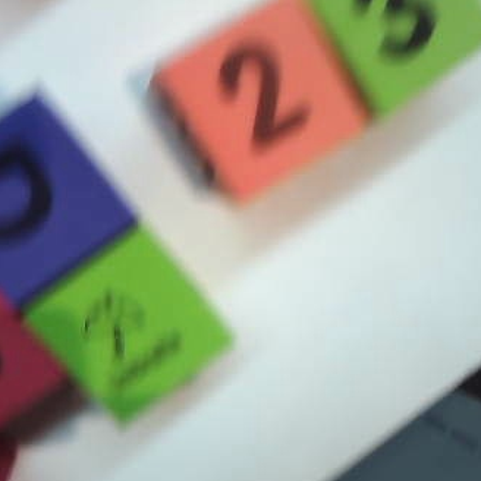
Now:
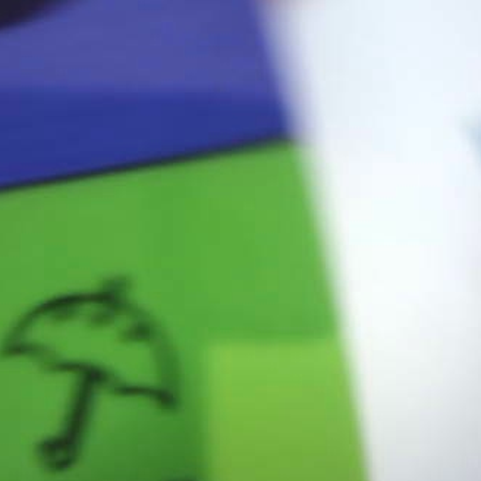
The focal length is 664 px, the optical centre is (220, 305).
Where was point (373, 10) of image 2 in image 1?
[78, 12]
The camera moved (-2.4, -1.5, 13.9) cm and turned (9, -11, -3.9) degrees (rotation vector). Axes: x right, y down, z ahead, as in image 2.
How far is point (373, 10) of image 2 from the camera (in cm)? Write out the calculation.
Match in image 1: (78, 12)
Lens distortion: small
Without the rotation = (78, 12) rotated by (-9, 11, 3.9) degrees = (227, 130)
Disparity in x = 227 - 373 = -146 px
Pixels from centre = 227 - 220 = 7 px
Depth = (focal length · move right - pixels from centre · move ahead) / disparity = (664 · (-2.4) - 7 · 13.9) / (-146) = (-1593.6 - 97.3) / (-146) = -1690.9 / (-146) = 11.6 cm
